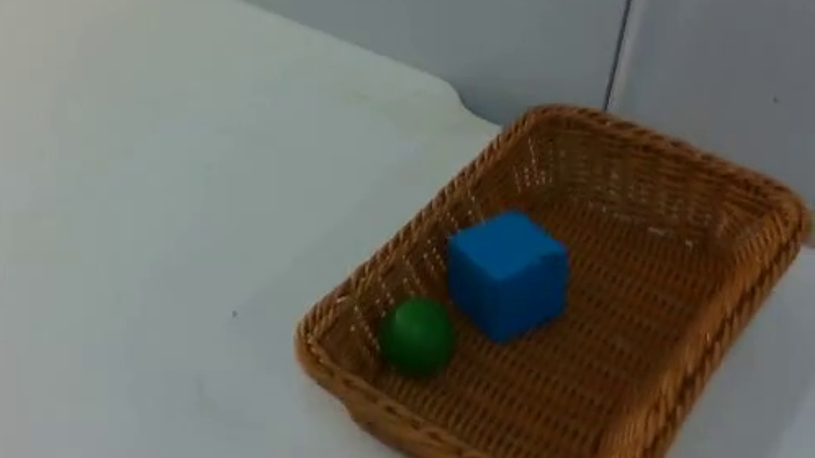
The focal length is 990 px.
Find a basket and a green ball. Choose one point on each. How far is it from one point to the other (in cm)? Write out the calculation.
Basket: pixel (555, 422), depth ≈ 55.8 cm
Green ball: pixel (416, 336), depth ≈ 55.7 cm
Offset across the image ≈ 9.1 cm
Depth offset = 55.8 − 55.7 = 0.1 cm
Straight-line distance = √(offset across the image² + depth offset²) = √(9.1² + 0.1²) = 9.1 cm
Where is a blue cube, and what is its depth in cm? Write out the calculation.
Pixel: (508, 267)
Opposite edges: (453, 301), (563, 246)
Span in pixels = √((563 − 453)² + (301 − 246)²) = 123 px
True span ≈ 7.5 cm
Depth = focal length × true span / span in pixels = 990 × 7.5 / 123 = 60.4 cm
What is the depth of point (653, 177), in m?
0.65
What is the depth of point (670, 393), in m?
0.51
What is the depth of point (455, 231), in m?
0.63
